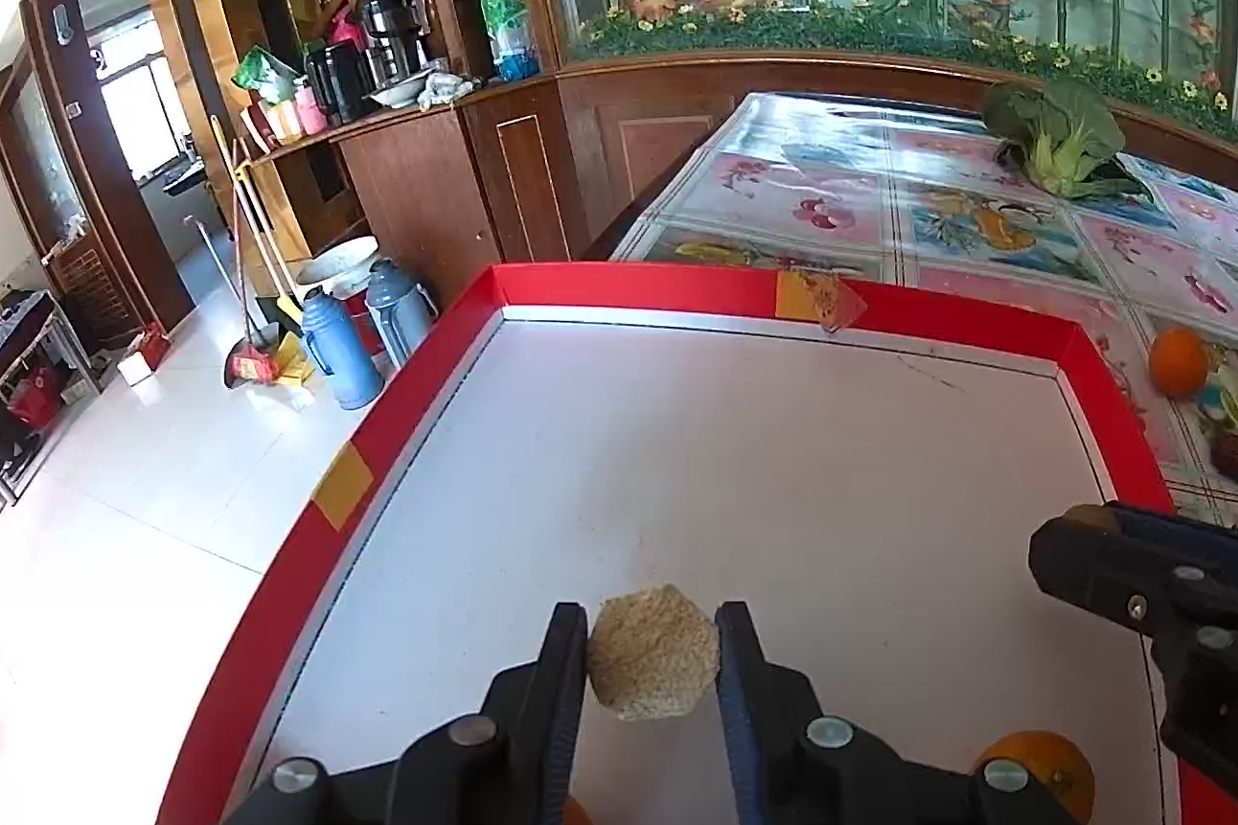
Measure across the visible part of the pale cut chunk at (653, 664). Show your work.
Physical size ~ 2.7 cm
Edges: (646, 589), (659, 717)
Size in the image = sqrt((659 - 646)**2 + (717 - 589)**2) = 129 px
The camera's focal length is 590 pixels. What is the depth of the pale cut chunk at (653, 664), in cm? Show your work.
Distance = focal length * physical size / size in the image = 590 * 2.7 / 129 = 12.3 cm
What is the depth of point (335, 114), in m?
1.156
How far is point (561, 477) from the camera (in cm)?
18.8
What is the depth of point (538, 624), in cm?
15.2
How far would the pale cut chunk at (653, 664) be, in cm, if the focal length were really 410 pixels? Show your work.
Distance = focal length * physical size / size in the image = 410 * 2.7 / 129 = 8.6 cm
